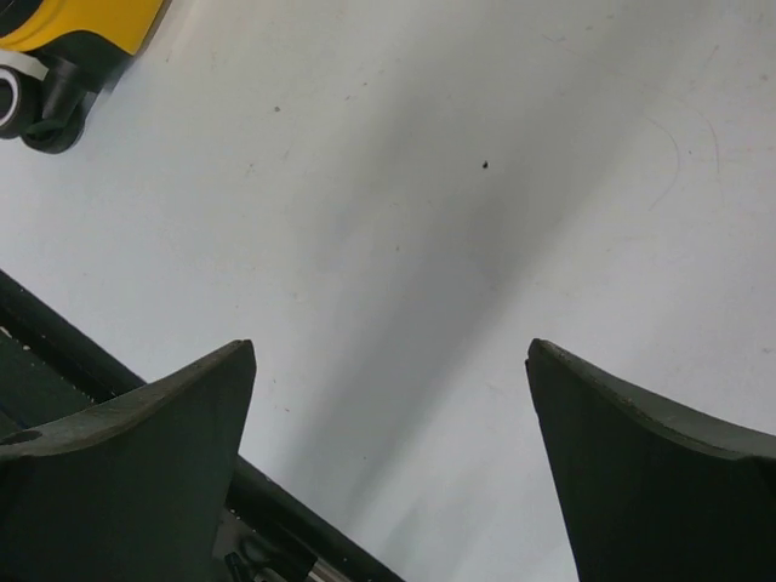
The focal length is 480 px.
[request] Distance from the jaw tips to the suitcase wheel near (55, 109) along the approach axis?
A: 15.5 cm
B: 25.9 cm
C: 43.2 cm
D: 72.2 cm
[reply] B
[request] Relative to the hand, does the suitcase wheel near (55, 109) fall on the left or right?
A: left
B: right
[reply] A
